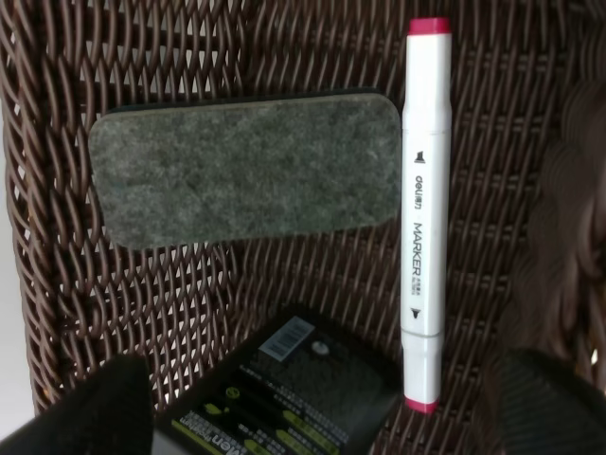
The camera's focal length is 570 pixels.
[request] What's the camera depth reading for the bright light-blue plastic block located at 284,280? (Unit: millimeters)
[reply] No bright light-blue plastic block in view, so I can't say.
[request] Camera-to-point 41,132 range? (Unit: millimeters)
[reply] 202 millimeters
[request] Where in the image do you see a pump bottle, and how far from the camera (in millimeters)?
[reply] I don't see any pump bottle in this image.
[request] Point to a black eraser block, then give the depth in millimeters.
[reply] 243,170, 208 millimeters
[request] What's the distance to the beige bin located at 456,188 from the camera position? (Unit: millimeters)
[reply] No beige bin in view, so I can't say.
